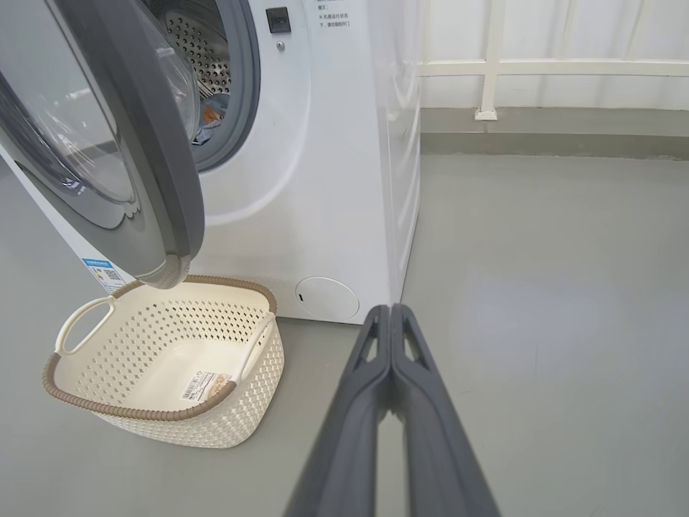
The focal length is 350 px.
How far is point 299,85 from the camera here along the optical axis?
0.372 metres

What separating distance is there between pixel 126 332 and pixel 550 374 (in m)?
0.641

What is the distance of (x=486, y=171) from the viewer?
3.285ft

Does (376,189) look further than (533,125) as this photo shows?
No

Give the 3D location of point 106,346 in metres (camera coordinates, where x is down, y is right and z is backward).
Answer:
(0.129, -0.348, -0.551)

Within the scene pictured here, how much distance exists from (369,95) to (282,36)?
10.1cm

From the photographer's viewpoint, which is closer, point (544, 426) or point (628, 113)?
point (544, 426)

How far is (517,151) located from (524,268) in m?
0.582

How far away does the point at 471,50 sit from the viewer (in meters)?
1.009

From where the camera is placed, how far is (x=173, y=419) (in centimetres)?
38.3

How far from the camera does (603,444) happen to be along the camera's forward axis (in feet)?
1.343

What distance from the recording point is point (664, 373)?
1.518 ft

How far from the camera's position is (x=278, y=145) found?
42.5 centimetres

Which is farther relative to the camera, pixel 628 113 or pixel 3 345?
pixel 628 113

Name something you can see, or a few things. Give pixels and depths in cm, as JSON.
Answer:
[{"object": "basket", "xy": [135, 414], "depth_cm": 39.5}, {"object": "white railing", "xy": [608, 69], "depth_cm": 93.3}, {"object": "round cover", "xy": [328, 297], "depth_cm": 56.3}]

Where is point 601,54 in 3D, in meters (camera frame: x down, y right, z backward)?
(-0.589, 0.737, -0.944)

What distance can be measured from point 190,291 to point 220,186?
0.195 m

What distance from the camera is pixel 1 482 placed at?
0.509 metres
